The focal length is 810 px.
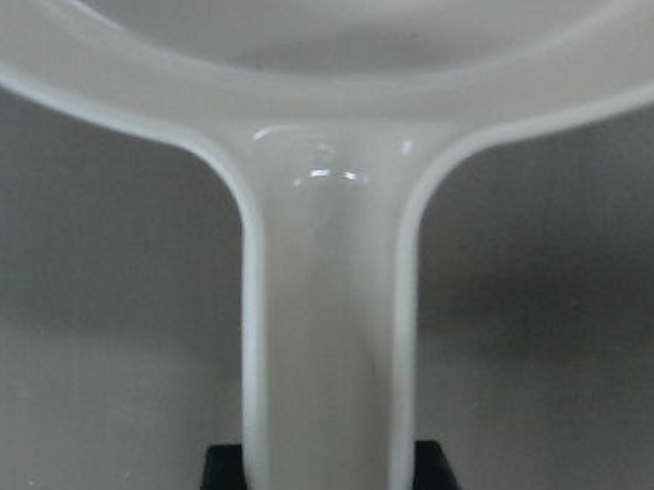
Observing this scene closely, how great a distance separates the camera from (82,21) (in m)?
0.19

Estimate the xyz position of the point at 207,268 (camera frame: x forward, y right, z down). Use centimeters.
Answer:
(20.8, -3.1, 0.6)

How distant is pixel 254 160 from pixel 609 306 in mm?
106

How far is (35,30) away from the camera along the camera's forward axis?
0.18 m

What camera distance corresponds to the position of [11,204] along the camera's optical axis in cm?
20.5

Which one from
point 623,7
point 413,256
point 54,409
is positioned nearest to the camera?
point 413,256

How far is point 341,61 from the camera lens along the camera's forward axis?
0.643ft

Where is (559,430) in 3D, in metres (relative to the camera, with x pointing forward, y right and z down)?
(0.218, 0.061, 0.049)

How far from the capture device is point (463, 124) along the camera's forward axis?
164 millimetres

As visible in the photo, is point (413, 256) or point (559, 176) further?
point (559, 176)

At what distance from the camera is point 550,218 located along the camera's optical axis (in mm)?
208

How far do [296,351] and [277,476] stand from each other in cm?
2.5

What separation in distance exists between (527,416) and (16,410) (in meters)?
0.14

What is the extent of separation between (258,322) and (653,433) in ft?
0.40

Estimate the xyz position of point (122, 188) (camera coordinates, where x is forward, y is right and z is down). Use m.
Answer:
(0.204, -0.052, -0.014)

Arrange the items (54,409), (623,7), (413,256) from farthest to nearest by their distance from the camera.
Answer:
(54,409), (623,7), (413,256)

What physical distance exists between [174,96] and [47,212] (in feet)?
0.17

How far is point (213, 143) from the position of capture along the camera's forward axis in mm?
155

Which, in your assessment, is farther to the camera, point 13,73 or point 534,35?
point 534,35

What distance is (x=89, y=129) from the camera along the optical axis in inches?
7.94

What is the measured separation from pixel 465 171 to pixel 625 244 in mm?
44

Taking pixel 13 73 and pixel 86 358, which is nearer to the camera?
pixel 13 73

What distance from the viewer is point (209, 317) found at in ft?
0.69
